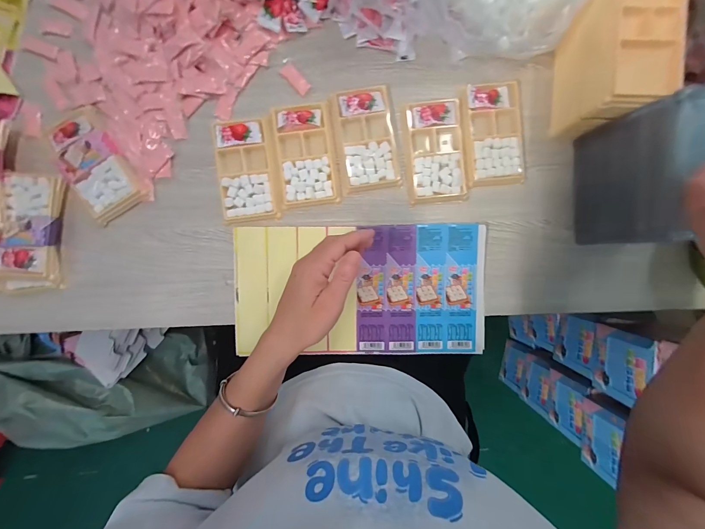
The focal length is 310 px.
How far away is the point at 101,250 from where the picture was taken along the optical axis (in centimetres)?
40.2

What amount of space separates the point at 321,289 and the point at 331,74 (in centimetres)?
30.8

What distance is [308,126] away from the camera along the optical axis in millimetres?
405

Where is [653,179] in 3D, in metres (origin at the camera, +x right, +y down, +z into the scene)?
(0.305, -0.086, 0.312)

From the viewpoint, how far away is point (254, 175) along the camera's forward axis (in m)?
0.402

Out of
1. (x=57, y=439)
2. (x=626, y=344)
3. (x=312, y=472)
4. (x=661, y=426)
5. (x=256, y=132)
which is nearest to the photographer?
(x=312, y=472)

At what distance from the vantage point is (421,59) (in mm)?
413

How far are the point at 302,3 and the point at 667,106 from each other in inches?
16.68

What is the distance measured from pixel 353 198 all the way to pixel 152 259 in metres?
0.278

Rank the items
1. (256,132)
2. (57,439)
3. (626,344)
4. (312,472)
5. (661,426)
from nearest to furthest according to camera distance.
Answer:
(312,472), (661,426), (256,132), (626,344), (57,439)

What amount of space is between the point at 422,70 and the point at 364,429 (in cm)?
45.1

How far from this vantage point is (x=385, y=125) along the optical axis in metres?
0.405

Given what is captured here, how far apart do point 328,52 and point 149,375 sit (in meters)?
1.045

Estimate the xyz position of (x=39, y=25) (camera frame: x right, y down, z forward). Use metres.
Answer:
(-0.423, -0.323, 0.410)

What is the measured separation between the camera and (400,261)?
41.3cm

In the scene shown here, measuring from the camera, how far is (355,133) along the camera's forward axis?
407 mm

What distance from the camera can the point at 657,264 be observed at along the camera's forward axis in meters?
0.427

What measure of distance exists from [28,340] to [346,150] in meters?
0.994

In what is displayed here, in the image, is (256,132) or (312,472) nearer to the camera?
(312,472)

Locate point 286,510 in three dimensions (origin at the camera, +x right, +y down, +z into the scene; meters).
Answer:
(-0.049, 0.183, 0.229)

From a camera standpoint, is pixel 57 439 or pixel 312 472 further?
pixel 57 439

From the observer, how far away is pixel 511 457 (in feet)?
3.478

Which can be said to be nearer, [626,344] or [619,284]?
[619,284]
